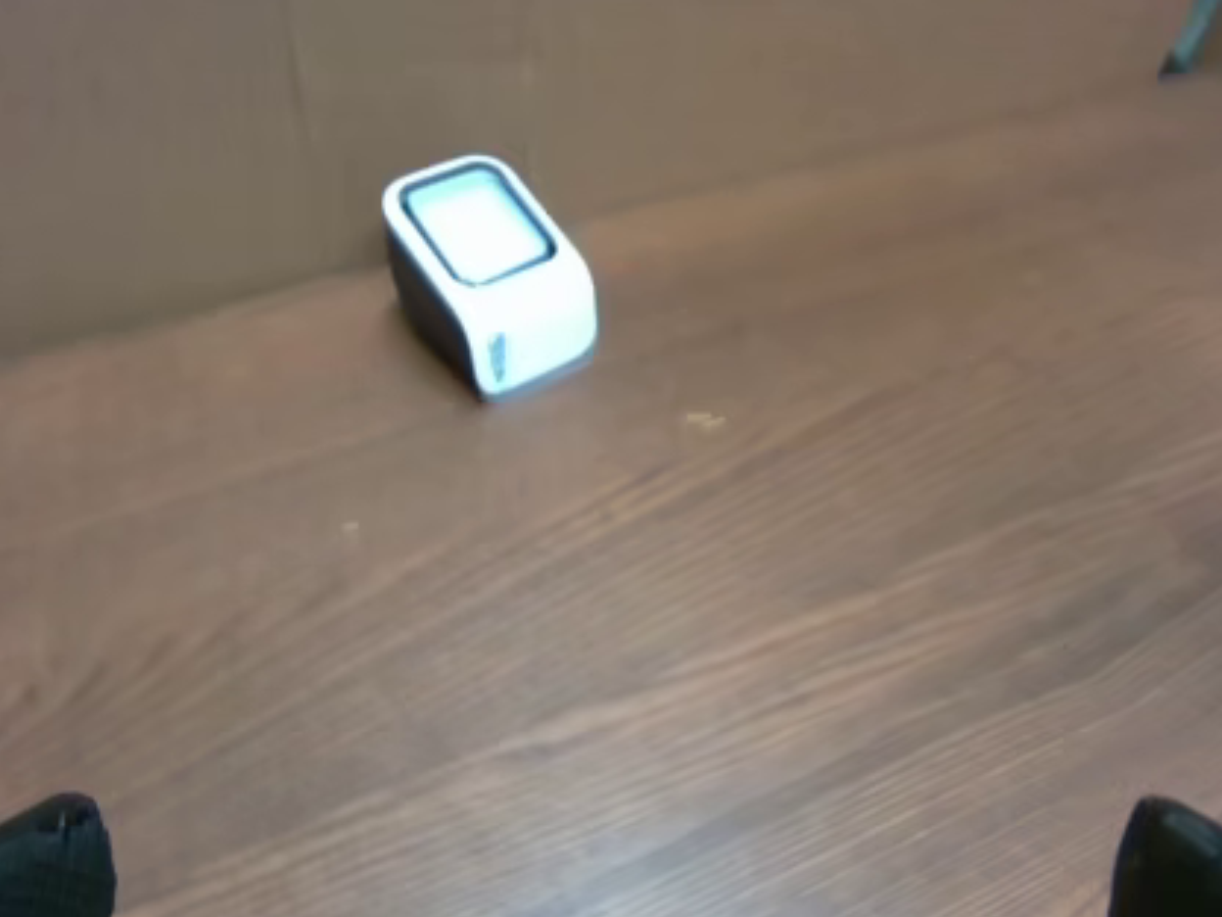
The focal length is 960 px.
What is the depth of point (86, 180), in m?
0.551
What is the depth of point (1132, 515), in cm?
52.9
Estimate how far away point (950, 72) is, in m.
0.789
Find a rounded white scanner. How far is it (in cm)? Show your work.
Location: (492, 274)
Edges: (435, 168), (541, 381)
Size in pixels = √((541 - 435)² + (381 - 168)²) = 238 px
True size ≈ 14.1 cm
Depth = focal length · true size / size in pixels = 960 · 14.1 / 238 = 56.9 cm
